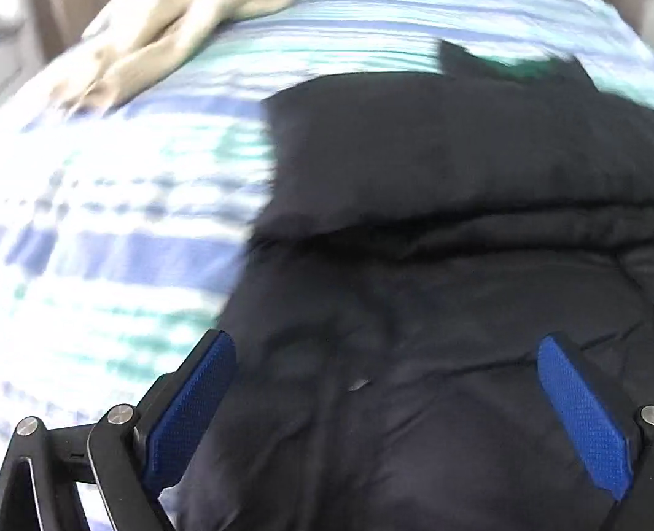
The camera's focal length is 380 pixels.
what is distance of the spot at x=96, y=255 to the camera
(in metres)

0.257

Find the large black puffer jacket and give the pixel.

x=480, y=282

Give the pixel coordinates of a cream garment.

x=184, y=17

